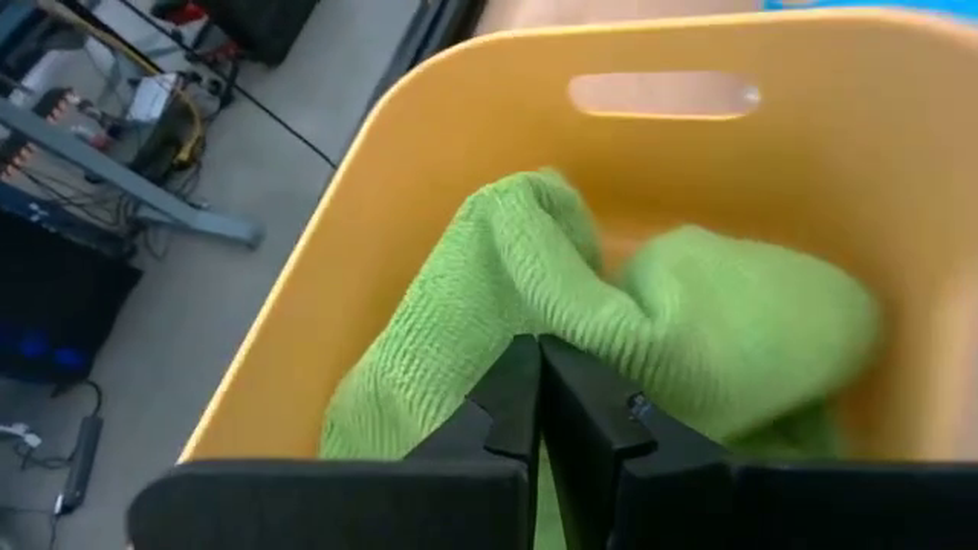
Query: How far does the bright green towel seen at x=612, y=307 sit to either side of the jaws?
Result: Right: 1.5 centimetres.
